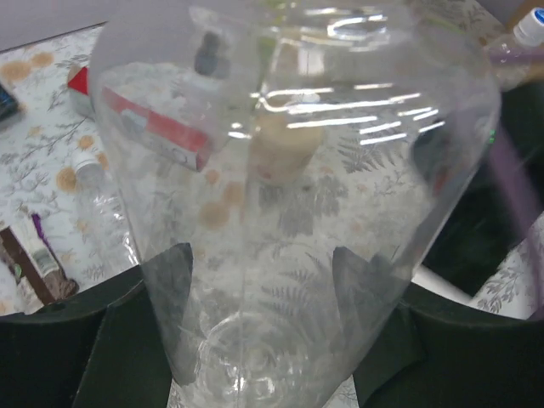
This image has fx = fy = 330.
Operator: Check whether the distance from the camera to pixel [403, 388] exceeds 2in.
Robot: yes
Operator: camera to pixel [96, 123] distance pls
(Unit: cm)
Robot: It's 45.3cm away.
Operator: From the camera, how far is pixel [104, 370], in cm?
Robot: Depth: 6.9cm.
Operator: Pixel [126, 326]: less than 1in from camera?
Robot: no
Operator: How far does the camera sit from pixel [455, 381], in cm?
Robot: Depth: 5.7cm.
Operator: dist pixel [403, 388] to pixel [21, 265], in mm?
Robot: Approximately 399mm.
